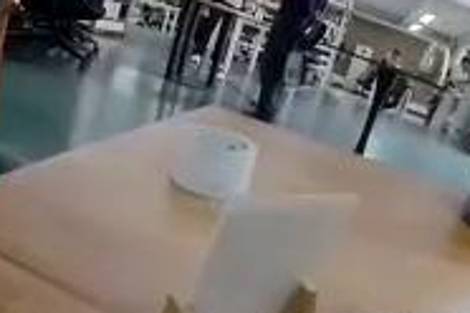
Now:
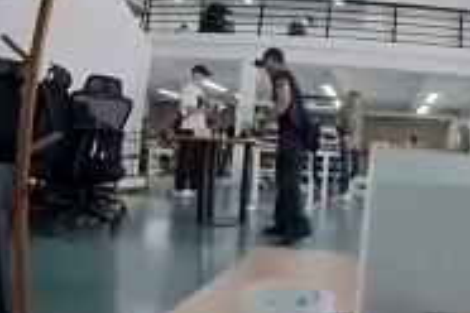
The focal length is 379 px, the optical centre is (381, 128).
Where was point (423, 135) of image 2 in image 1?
[404, 50]
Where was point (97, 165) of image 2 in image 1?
[78, 0]
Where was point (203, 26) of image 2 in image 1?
out of view
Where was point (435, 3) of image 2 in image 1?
out of view
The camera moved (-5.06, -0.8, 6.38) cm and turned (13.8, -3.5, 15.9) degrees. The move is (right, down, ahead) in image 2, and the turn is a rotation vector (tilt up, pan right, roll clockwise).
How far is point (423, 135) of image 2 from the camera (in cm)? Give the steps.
In image 1: (404, 50)
Lens distortion: small
Corrected for the turn = (404, 50) rotated by (-13.8, 3.5, -15.9) degrees = (417, 135)
Parallax in x = 417 − 423 = -6 px, too small to triangulate
Estimated depth ≈ 647.1 cm
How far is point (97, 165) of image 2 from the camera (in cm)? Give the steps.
In image 1: (78, 0)
Lens distortion: too large to triangulate
Estimated depth ≈ 235.0 cm
